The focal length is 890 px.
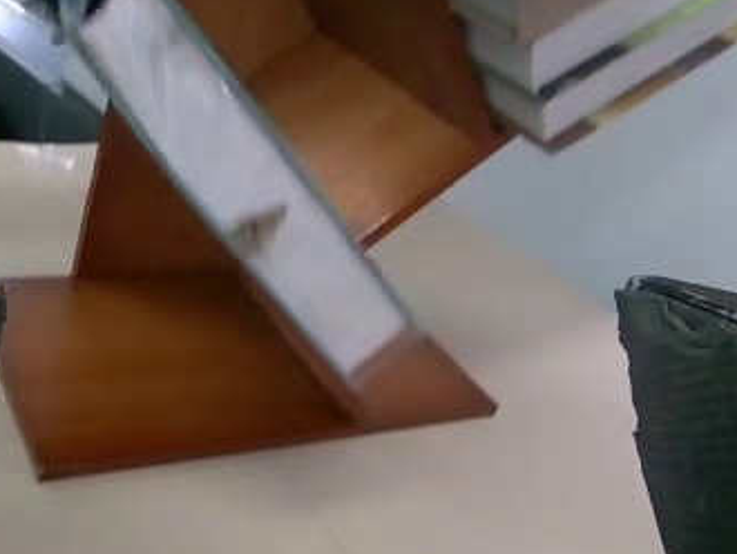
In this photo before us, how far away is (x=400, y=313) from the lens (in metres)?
0.34

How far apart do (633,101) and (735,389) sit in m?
0.35

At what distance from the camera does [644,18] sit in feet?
1.25

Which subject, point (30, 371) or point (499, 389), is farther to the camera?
point (499, 389)

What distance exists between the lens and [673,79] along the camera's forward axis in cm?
41.5

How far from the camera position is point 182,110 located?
264 millimetres

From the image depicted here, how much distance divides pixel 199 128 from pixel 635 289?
0.18 metres

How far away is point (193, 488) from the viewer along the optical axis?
41.3cm

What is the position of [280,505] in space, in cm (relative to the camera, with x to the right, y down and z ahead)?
(-4.3, 10.8, 42.4)

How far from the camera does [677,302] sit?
100 millimetres

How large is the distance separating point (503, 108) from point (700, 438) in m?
0.34

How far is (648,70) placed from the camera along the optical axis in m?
0.40

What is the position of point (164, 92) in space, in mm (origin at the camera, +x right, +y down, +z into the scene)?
(-62, -56, 260)

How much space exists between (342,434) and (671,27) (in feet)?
0.83

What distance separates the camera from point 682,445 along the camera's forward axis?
3.64 inches

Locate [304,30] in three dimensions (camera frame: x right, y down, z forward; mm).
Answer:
(-38, -147, 520)

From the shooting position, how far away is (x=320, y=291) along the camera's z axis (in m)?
0.32

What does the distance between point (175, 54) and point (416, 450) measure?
0.30 m
